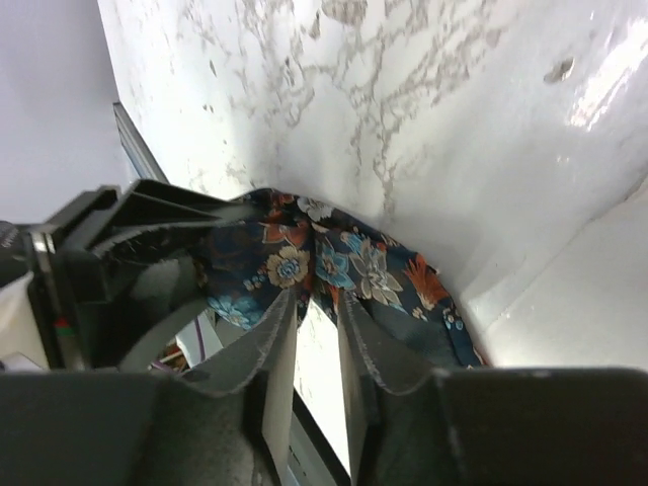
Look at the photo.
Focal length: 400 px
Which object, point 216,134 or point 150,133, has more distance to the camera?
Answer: Point 150,133.
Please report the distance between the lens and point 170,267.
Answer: 23.4 centimeters.
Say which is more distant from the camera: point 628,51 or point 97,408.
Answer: Point 628,51.
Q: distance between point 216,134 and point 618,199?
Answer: 27.1 centimeters.
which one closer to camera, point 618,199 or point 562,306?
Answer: Point 618,199.
